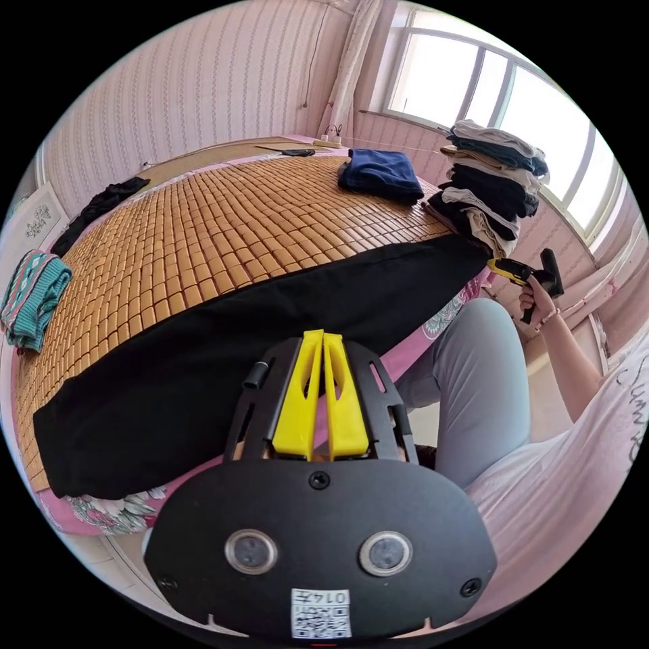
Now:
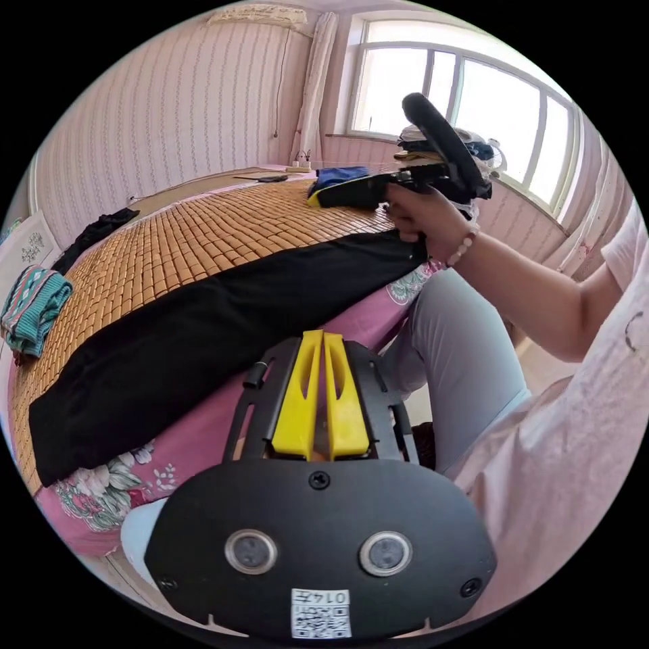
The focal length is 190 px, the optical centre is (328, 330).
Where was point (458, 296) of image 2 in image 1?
[492, 337]
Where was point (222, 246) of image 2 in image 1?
[233, 239]
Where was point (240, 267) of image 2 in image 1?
[257, 285]
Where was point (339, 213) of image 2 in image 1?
[372, 206]
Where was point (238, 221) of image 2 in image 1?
[256, 204]
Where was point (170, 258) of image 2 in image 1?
[173, 250]
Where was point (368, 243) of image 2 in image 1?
[408, 257]
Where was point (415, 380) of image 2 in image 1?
[425, 400]
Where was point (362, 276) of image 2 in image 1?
[399, 308]
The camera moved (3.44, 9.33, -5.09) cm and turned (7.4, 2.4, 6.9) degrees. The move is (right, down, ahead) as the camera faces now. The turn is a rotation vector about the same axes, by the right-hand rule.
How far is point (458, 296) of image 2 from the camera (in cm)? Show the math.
In image 1: (492, 337)
Lens distortion: too large to triangulate
Depth by eye ≈ 37.6 cm
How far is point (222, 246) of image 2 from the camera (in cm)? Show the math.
In image 1: (233, 239)
Lens distortion: too large to triangulate
Depth by eye ≈ 41.3 cm
